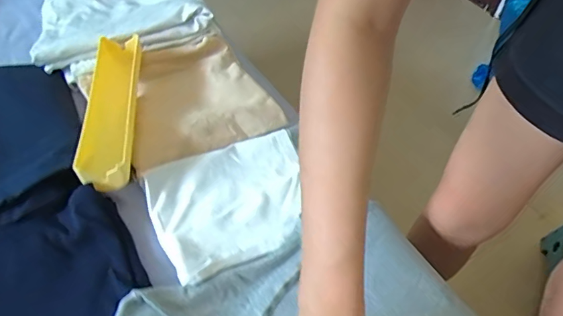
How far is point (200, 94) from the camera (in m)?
0.628
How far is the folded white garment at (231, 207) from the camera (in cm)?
54.7
